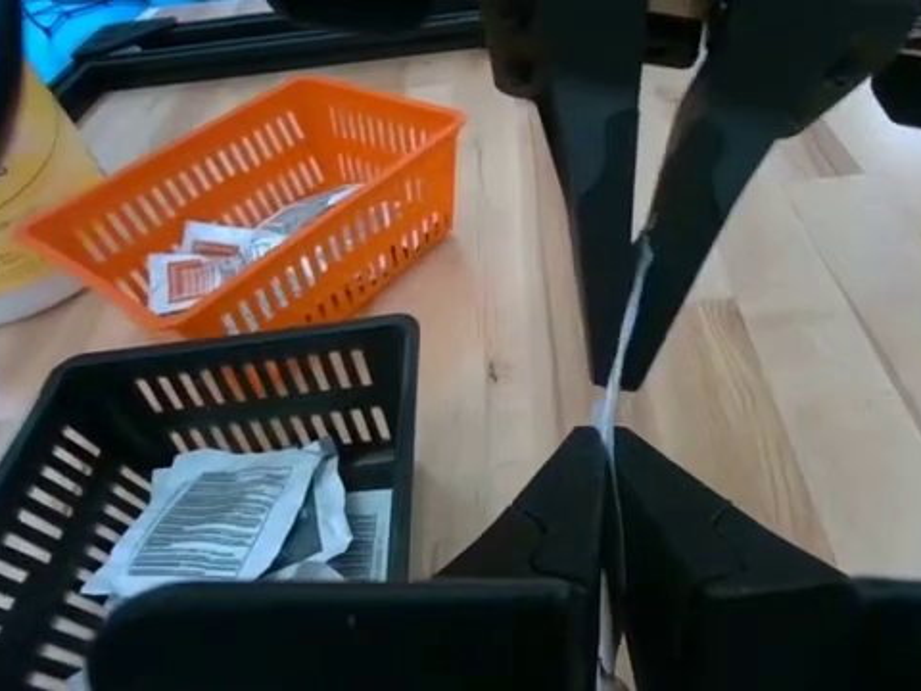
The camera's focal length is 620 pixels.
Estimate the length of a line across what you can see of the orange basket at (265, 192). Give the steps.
Physical size ~ 14.9 cm
Edge pixels: (116, 305), (461, 124)
Size in the image = sqrt((461 - 116)**2 + (305 - 124)**2) = 390 px
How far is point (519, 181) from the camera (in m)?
0.343
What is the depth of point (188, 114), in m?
0.442
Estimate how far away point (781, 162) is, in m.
0.334
